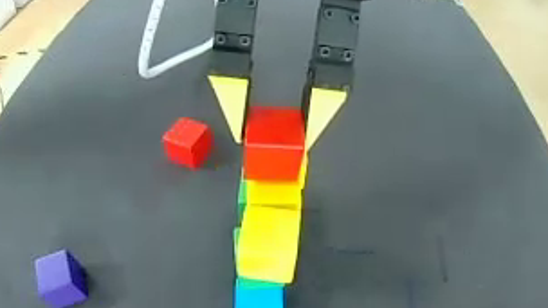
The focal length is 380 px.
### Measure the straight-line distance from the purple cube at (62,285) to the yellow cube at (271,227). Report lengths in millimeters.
158

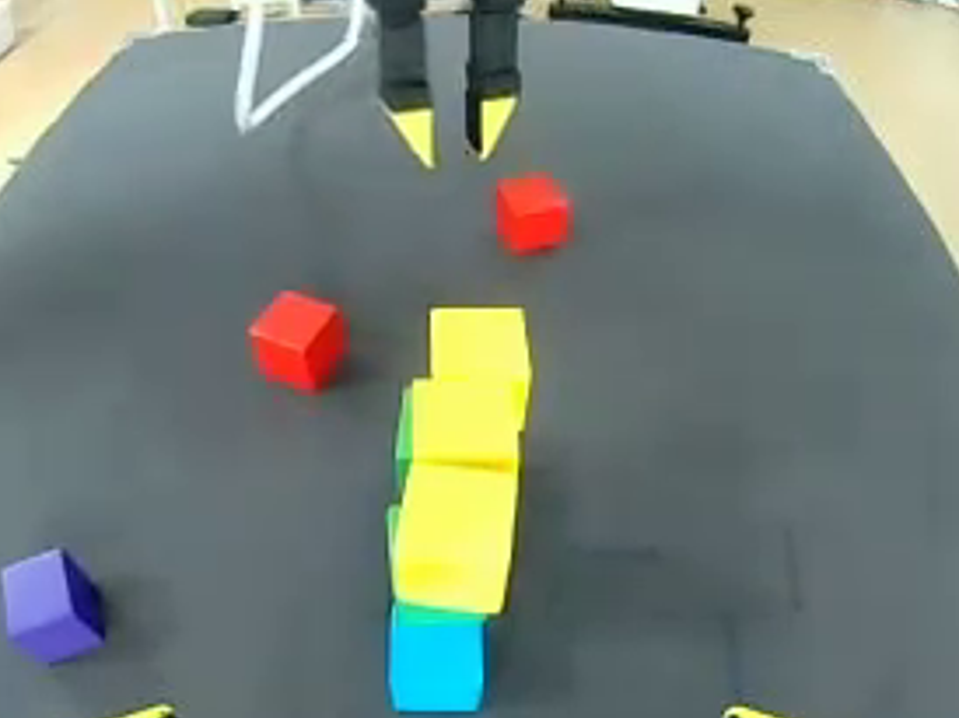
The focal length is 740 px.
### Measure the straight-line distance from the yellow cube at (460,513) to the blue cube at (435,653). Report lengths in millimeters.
62

